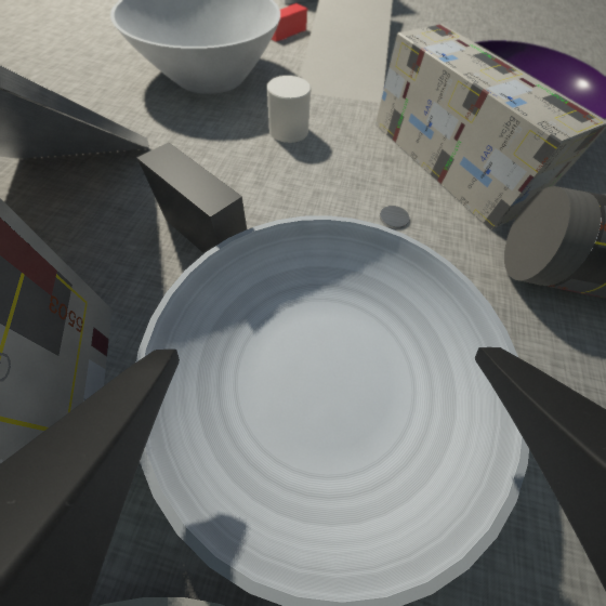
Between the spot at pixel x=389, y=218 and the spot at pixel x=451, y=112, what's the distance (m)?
0.08
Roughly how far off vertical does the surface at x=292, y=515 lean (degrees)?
55
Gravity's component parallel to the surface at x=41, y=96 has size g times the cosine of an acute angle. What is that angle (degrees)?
0
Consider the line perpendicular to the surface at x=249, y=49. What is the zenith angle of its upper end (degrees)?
61
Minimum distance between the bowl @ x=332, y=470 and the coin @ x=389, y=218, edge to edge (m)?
0.05
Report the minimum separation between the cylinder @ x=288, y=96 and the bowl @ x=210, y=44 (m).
0.03
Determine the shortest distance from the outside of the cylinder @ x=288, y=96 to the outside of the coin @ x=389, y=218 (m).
0.10
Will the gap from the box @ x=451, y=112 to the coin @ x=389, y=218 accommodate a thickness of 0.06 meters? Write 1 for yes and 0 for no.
0
